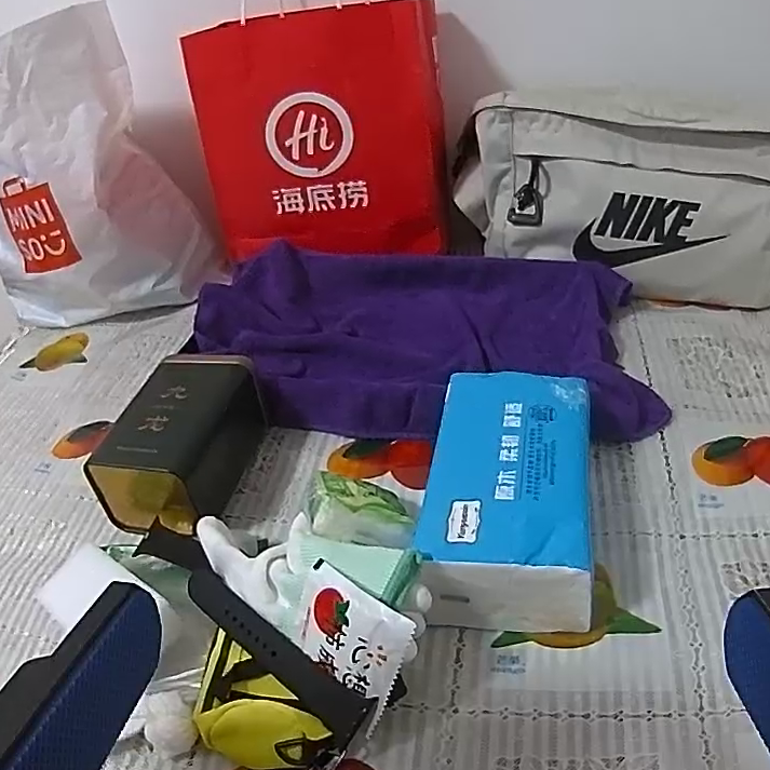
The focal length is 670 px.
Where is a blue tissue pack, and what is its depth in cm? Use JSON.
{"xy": [504, 524], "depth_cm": 32.0}
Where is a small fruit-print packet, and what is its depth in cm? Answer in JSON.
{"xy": [349, 632], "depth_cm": 28.1}
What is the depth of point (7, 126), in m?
0.483
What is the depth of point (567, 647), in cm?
32.2
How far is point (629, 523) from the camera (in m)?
0.388
